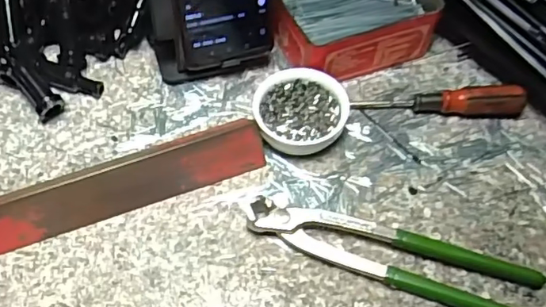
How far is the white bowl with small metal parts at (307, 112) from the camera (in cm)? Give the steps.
Endpoints: (251, 111), (350, 111)
Physical size ~ 7.8 cm
Apparent size = 350 - 251 = 99 px
Focal length ~ 550 px
Distance from the camera = focal length * physical size / apparent size = 550 * 7.8 / 99 = 43.3 cm
